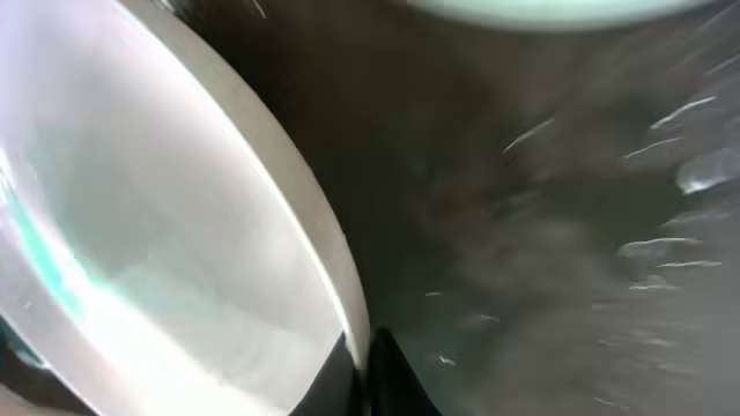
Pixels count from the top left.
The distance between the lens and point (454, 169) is 0.112 m.
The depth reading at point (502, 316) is 0.121 m.
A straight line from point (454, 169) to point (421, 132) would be 0.015 m long.
